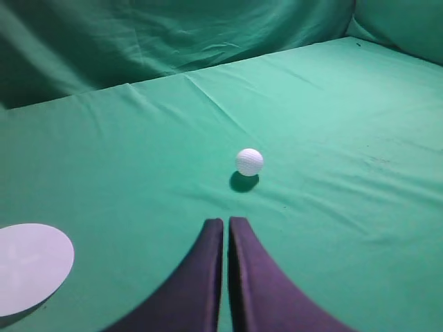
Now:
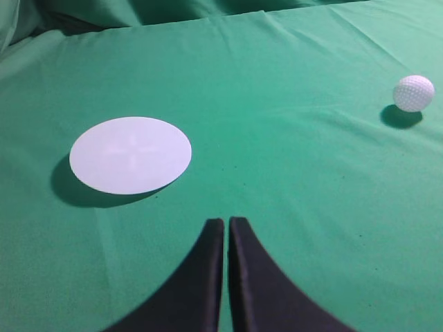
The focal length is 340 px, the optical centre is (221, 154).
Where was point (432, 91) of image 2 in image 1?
[260, 160]
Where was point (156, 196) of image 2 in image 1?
[45, 306]
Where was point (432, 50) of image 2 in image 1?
[265, 113]
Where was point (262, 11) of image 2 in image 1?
[127, 84]
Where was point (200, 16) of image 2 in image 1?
[66, 93]
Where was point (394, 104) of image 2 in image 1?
[238, 171]
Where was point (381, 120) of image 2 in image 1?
[230, 187]
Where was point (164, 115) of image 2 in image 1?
[41, 215]
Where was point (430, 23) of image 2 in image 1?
[263, 86]
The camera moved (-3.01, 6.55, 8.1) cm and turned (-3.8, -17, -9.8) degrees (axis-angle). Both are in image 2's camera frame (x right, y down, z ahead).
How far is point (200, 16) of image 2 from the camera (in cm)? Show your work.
Match in image 1: (66, 93)
Lens distortion: small
With the camera's turn undone = (66, 93) rotated by (3.8, 17, 9.8) degrees = (188, 59)
Disparity in y = 59 - 16 = 43 px
Pixels from centre = 59 - 154 = -95 px
Depth = (focal length * move down - pixels from centre * move ahead) / disparity = (340 * 6.55 - (-95) * 8.1) / 43 = (2227 - (-769.5)) / 43 = 2996.5 / 43 = 69.7 cm
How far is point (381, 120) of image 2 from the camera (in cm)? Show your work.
Match in image 1: (230, 187)
Lens distortion: small
With the camera's turn undone = (230, 187) rotated by (3.8, 17, 9.8) degrees = (330, 175)
Disparity in y = 175 - 120 = 55 px
Pixels from centre = 175 - 154 = 21 px
Depth = (focal length * move down - pixels from centre * move ahead) / disparity = (340 * 6.55 - 21 * 8.1) / 55 = (2227 - 170.1) / 55 = 2056.9 / 55 = 37.4 cm
